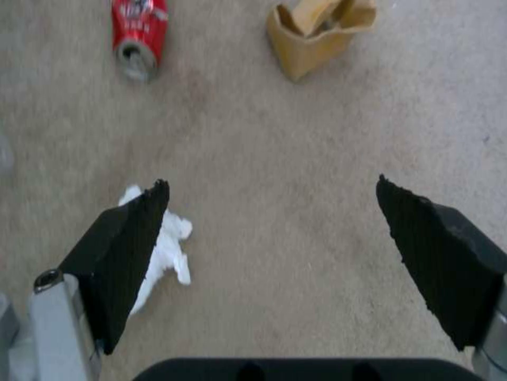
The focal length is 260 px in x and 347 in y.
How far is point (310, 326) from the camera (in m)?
0.313
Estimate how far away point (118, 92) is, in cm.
35.1
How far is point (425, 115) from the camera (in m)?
0.445
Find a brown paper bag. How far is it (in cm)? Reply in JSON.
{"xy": [317, 37], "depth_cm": 35.3}
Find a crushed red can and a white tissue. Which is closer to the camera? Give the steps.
Crushed red can: pixel (138, 32), depth ~ 32.7 cm
White tissue: pixel (168, 248), depth ~ 28.8 cm
Comparison: 28.8 < 32.7
Closer to the camera: white tissue
